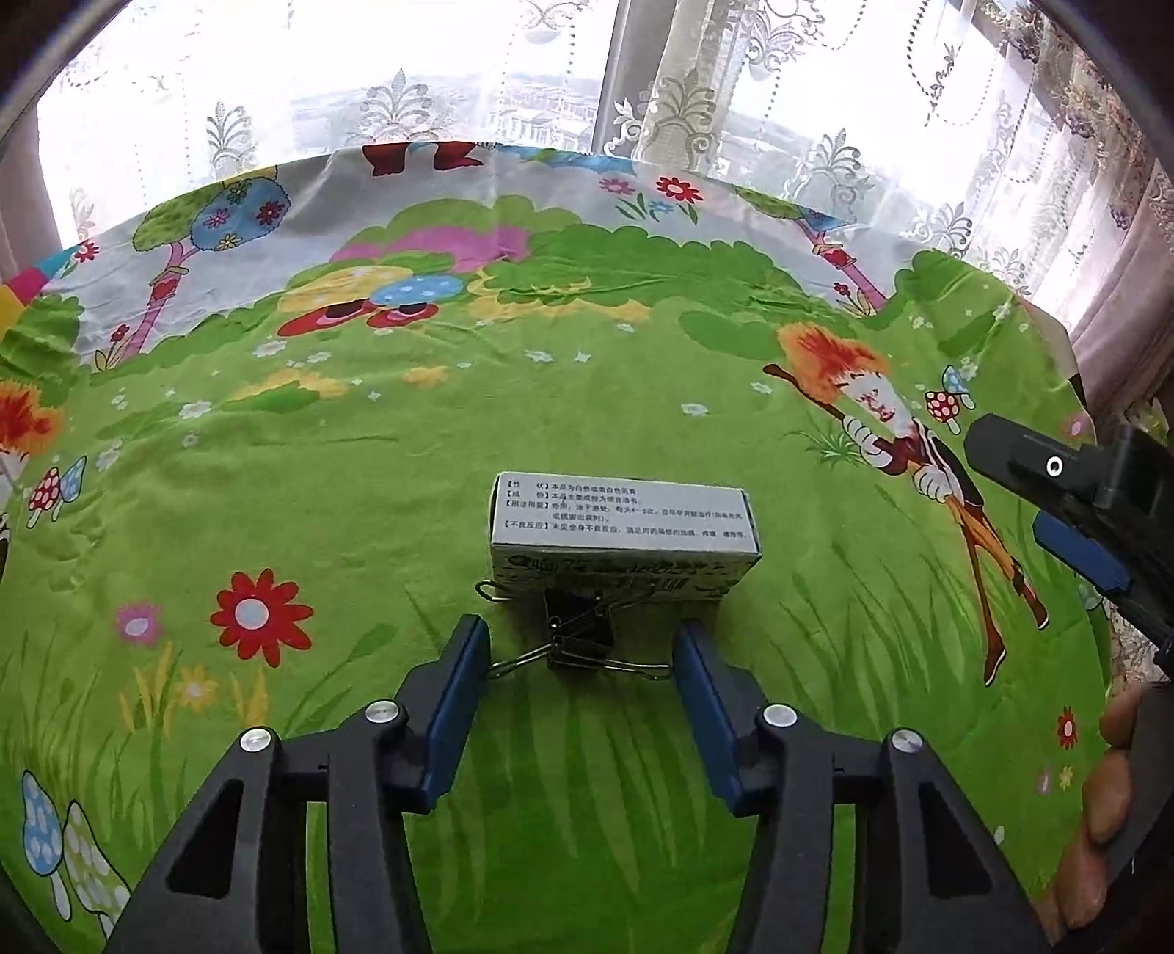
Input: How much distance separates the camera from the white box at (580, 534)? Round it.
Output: Roughly 0.11 m from the viewpoint.
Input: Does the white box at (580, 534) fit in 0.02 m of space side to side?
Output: no
